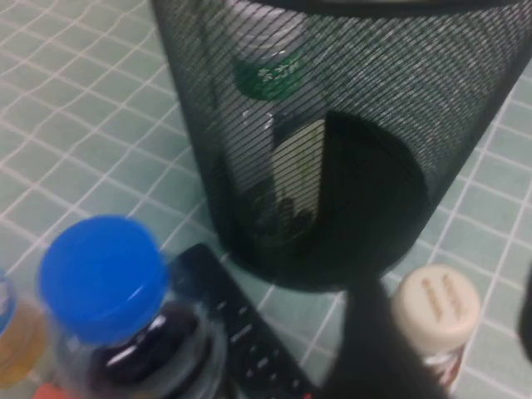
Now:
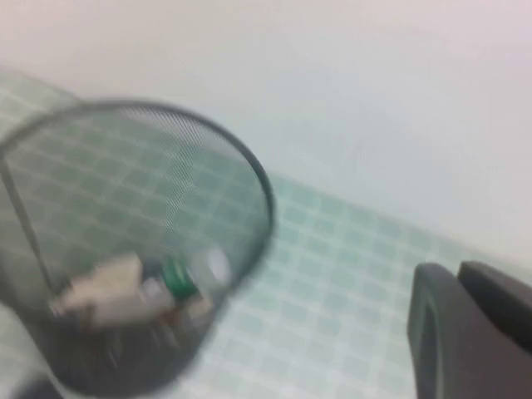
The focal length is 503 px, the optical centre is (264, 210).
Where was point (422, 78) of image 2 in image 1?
out of view
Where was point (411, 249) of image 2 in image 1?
out of view
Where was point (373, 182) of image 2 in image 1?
out of view
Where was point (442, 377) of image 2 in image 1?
on the gripper
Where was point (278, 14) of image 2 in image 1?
out of view
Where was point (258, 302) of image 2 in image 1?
[521, 198]
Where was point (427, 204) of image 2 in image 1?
out of view
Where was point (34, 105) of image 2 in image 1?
out of view
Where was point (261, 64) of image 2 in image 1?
out of view
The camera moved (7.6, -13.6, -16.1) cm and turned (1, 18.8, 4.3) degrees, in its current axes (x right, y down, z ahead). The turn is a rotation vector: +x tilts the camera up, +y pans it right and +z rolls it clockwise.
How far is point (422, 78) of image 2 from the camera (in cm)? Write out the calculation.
Same point in image 1: out of view, so can't triangulate
Depth ≈ 56.5 cm
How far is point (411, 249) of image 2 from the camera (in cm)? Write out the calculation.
Same point in image 1: out of view, so can't triangulate
Depth ≈ 75.6 cm
